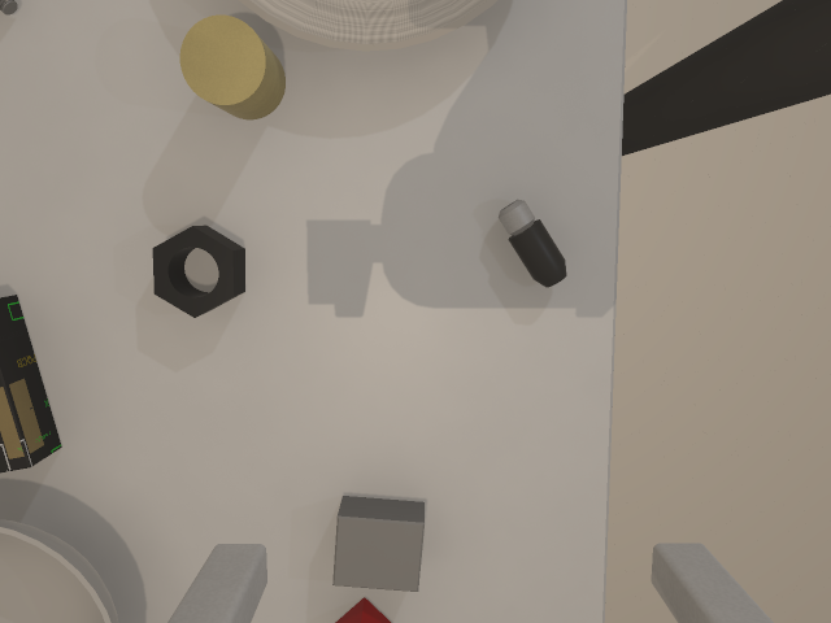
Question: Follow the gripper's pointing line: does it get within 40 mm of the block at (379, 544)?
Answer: No.

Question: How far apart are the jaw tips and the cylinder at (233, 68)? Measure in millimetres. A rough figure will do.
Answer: 218 mm.

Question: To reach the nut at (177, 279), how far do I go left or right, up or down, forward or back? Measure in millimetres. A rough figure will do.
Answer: 128 mm left; 49 mm up; 169 mm forward.

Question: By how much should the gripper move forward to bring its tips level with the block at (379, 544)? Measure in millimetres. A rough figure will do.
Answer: 158 mm.

